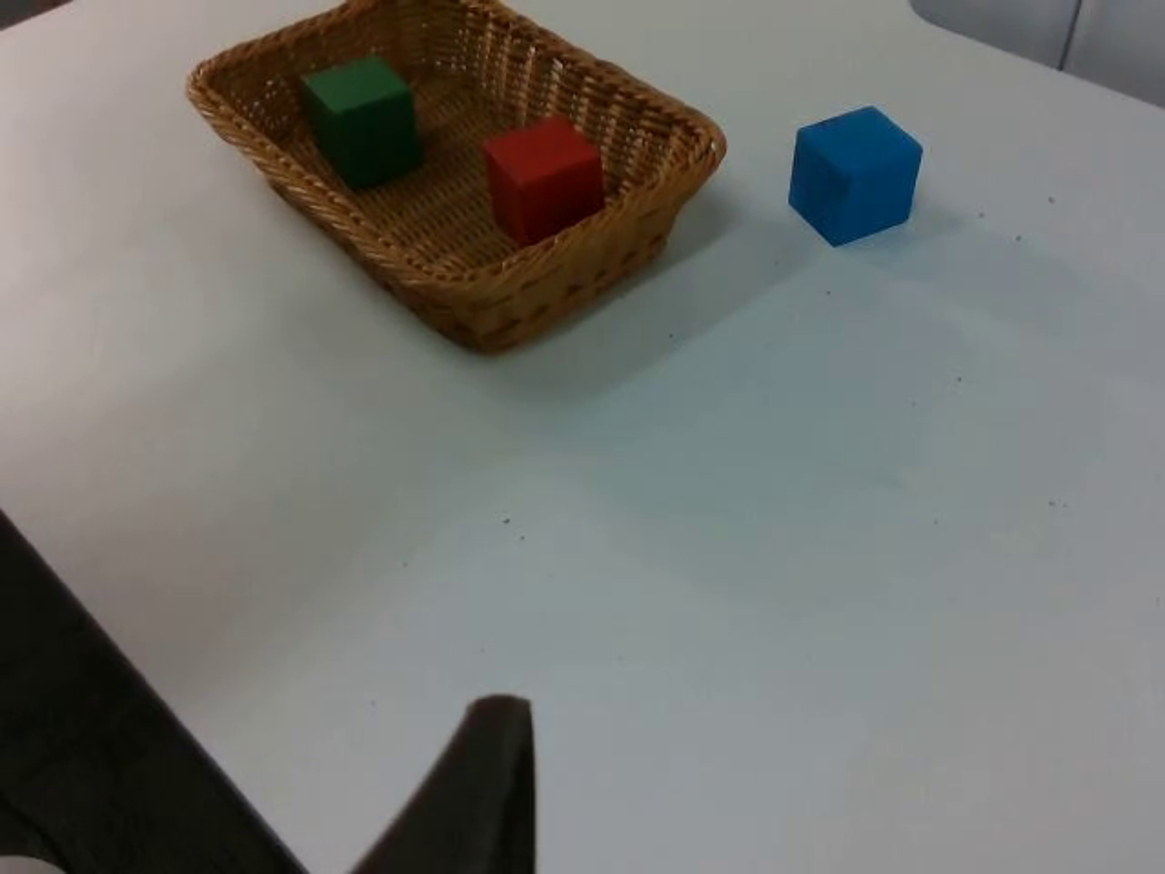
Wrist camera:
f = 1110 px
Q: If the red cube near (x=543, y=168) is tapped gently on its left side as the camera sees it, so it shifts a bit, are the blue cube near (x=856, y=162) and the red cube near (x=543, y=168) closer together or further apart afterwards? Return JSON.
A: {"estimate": "closer together"}
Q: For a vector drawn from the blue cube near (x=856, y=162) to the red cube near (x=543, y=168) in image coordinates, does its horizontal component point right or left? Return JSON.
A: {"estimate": "left"}
